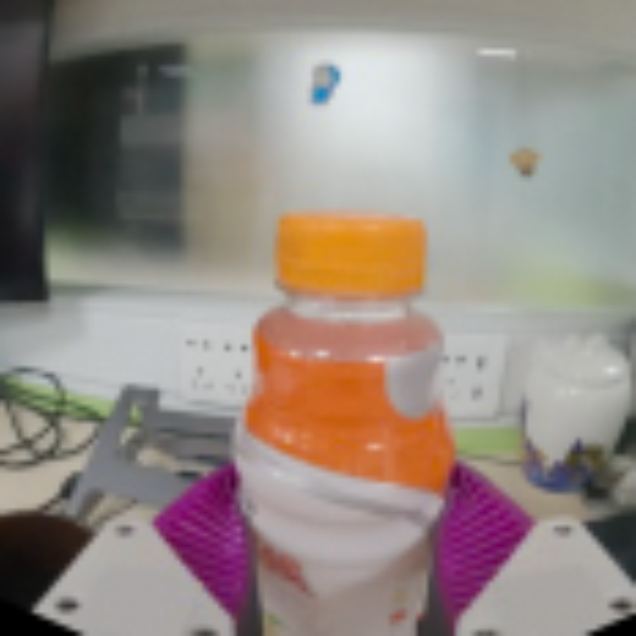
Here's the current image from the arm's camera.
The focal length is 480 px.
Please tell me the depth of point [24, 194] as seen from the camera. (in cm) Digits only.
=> 38.1
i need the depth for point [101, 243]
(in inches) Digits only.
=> 18.5
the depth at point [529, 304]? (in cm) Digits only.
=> 44.3
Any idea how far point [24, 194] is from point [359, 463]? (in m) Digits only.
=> 0.427
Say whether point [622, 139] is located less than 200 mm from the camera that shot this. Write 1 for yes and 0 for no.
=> 0
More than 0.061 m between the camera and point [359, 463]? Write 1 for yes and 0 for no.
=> 1
